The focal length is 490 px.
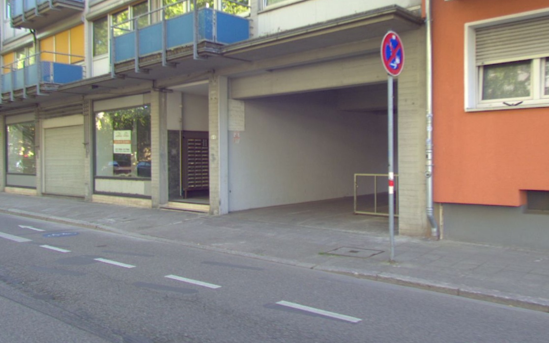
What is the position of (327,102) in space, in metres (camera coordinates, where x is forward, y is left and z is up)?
(15.45, -1.66, 2.11)

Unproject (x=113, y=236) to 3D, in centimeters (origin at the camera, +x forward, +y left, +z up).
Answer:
(1033, 337, -132)

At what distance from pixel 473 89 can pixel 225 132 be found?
242 inches

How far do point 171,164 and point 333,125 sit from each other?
208 inches

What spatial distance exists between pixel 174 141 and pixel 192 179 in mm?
1216

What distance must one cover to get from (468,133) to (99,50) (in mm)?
12627

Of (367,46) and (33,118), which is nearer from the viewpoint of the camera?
(367,46)

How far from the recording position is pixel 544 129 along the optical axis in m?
6.96

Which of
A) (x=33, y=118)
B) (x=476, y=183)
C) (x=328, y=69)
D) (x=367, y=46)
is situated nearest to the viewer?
(x=476, y=183)

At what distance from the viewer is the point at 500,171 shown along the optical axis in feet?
24.2

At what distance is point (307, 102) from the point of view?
1474cm

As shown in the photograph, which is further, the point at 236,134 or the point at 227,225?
the point at 236,134

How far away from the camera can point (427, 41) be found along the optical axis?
831 centimetres

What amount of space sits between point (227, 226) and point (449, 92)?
530cm

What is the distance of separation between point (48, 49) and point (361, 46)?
14112 millimetres

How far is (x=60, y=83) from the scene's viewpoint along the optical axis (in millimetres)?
15907

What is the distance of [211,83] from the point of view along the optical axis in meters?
12.1

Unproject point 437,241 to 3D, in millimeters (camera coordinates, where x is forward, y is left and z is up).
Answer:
(8077, -2675, -1115)

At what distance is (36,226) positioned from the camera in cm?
1195

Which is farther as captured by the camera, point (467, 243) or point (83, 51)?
point (83, 51)

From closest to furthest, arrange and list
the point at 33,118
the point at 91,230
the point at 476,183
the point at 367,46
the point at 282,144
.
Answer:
the point at 476,183 < the point at 367,46 < the point at 91,230 < the point at 282,144 < the point at 33,118

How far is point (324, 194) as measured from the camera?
50.4 feet

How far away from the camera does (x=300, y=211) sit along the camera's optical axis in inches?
486
